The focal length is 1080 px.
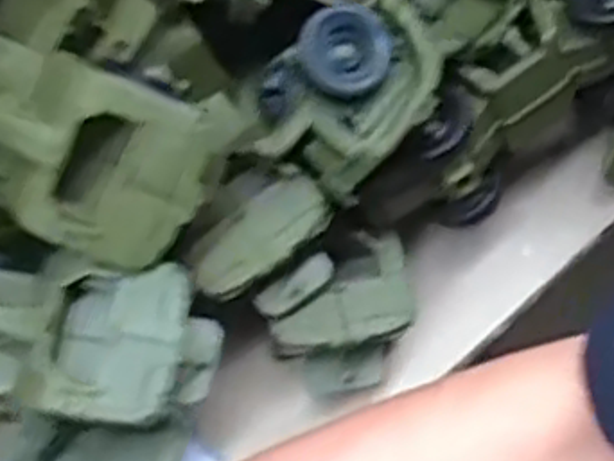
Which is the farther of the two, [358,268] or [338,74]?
[358,268]

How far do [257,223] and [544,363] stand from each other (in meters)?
0.19

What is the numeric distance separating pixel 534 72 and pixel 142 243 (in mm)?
227

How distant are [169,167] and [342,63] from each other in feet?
0.31

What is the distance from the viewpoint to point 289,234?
0.53 metres

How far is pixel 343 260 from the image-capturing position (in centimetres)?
59.1

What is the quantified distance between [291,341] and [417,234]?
105 millimetres

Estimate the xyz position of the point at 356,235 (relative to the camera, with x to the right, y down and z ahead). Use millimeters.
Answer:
(27, 3, 587)

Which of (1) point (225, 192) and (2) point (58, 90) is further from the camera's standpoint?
(1) point (225, 192)

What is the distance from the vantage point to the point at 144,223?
48.0 centimetres

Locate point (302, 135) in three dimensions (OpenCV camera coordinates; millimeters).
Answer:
(-2, -44, 504)

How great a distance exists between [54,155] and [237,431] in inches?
8.13

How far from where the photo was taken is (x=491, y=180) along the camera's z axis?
23.80 inches

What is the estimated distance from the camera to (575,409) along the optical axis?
1.239ft

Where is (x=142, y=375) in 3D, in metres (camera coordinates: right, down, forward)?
(-0.075, 0.066, 0.487)

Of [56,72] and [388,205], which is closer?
[56,72]

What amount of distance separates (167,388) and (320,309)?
0.12m

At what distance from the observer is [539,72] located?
0.57 m

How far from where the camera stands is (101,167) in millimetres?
486

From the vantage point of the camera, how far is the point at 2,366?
0.52 metres

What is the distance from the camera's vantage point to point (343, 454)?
39.2 centimetres
